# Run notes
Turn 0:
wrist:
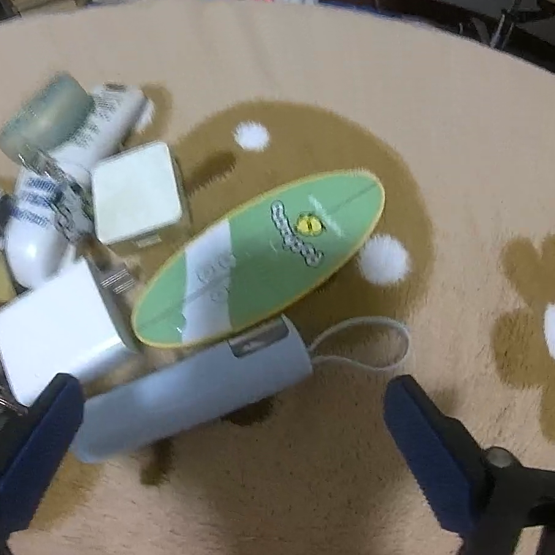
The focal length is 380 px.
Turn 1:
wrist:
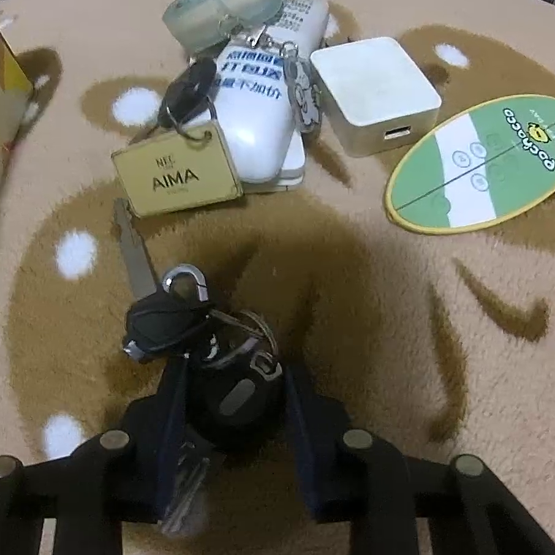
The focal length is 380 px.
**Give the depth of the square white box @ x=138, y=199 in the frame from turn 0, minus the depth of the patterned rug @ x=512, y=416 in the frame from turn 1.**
3.2 inches

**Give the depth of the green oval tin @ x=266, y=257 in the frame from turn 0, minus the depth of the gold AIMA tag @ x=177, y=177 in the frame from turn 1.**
1.7 inches

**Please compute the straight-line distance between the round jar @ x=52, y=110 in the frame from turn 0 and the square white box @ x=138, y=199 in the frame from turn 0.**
2.9 inches

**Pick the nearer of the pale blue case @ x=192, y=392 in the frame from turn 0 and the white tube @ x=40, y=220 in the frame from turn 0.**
the pale blue case

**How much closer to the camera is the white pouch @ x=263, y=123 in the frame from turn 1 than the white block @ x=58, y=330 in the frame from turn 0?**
1.2 inches

